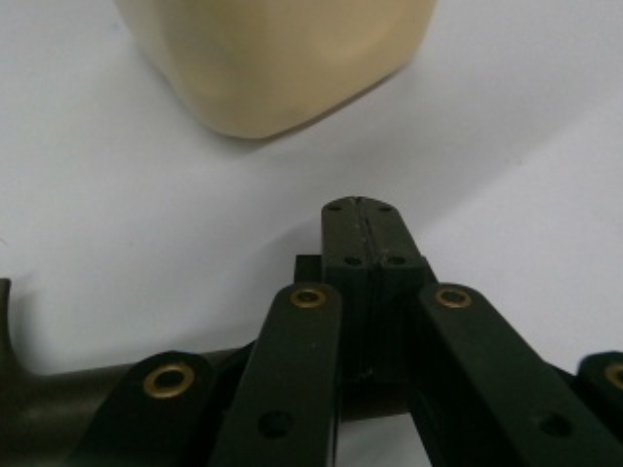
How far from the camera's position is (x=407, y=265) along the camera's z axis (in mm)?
77

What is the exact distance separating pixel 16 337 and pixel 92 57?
9.7 centimetres

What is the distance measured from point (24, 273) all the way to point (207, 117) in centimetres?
6.5

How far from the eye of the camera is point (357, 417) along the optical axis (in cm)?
8.8

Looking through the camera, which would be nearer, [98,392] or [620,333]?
[98,392]

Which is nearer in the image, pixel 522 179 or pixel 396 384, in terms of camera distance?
pixel 396 384

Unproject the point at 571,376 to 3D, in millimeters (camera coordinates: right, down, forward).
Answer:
(39, 21, 61)

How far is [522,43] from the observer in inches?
5.87

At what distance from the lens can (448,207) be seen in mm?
122

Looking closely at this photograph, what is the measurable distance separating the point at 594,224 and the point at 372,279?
84mm

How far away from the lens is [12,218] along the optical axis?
124mm

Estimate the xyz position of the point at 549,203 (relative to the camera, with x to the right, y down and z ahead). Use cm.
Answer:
(7.1, -0.9, 12.2)

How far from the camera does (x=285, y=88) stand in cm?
10.9

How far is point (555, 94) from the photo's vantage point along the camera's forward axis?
139mm

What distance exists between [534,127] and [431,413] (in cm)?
10.6

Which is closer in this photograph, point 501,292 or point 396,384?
point 396,384

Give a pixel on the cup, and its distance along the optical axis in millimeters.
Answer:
(275, 59), 99 millimeters

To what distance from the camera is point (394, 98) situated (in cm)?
13.9
